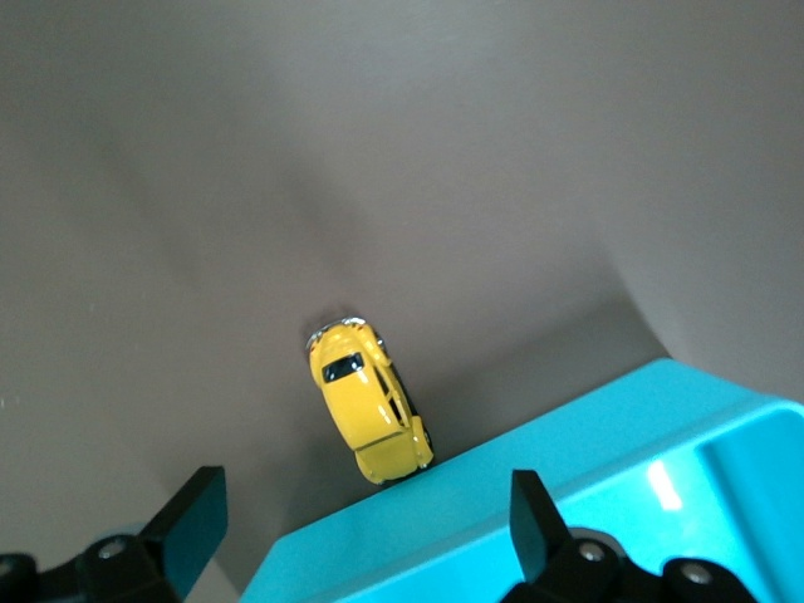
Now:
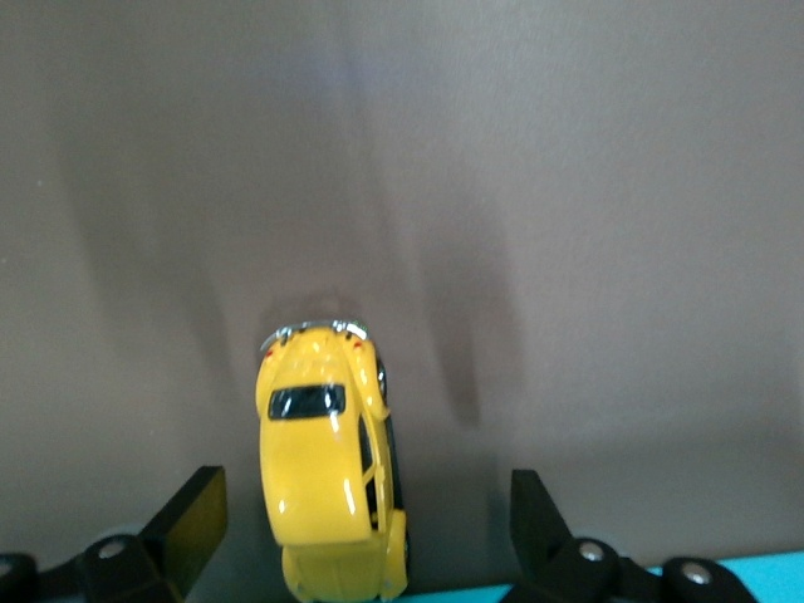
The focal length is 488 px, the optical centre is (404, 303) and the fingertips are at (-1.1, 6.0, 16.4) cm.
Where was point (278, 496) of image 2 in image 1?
[344, 423]
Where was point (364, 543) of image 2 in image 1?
[399, 434]
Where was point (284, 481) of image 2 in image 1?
[344, 414]
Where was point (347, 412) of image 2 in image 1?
[366, 366]
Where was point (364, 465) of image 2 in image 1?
[385, 392]
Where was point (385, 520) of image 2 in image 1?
[407, 420]
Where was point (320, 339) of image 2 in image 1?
[338, 332]
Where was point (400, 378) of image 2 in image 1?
[392, 339]
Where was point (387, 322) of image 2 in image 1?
[374, 310]
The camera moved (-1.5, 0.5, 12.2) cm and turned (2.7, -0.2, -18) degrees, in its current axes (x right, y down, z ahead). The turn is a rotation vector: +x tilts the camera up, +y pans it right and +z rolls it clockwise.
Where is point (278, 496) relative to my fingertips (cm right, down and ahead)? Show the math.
In image 1: (344, 423)
Lens distortion: small
Without the rotation = (344, 423) rotated by (-2.7, 0.2, 18) degrees = (307, 423)
Parallax in y = 423 - 496 = -73 px
Pixels from centre = 423 - 303 = 120 px
Depth = (focal length * move down - pixels from centre * move ahead) / parallax = (488 * 0.5 - 120 * 12.2) / (-73) = (244 - 1464) / (-73) = -1220 / (-73) = 16.7 cm
Right of the camera = (x - centre x) * depth / focal length = (278 - 404) * 16.7 / 488 = -4.3 cm
Down from the camera = (y - centre y) * depth / focal length = (496 - 303) * 16.7 / 488 = 6.6 cm
Offset = (right, down, depth) - fingertips = (-4.3, 6.6, 16.7) - (-1.1, 6.0, 16.4) = (-3.2, 0.6, 0.3) cm
Between the fingers? maybe
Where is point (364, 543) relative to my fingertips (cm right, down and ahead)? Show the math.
In image 1: (399, 434)
Lens distortion: small
Without the rotation = (399, 434) rotated by (-2.7, 0.2, 18) degrees = (356, 451)
Parallax in y = 451 - 543 = -92 px
Pixels from centre = 451 - 303 = 148 px
Depth = (focal length * move down - pixels from centre * move ahead) / parallax = (488 * 0.5 - 148 * 12.2) / (-92) = (244 - 1805.6) / (-92) = -1561.6 / (-92) = 17.0 cm
Right of the camera = (x - centre x) * depth / focal length = (364 - 404) * 17.0 / 488 = -1.4 cm
Down from the camera = (y - centre y) * depth / focal length = (543 - 303) * 17.0 / 488 = 8.4 cm
Offset = (right, down, depth) - fingertips = (-1.4, 8.4, 17.0) - (-1.1, 6.0, 16.4) = (-0.3, 2.4, 0.6) cm
Between the fingers? no
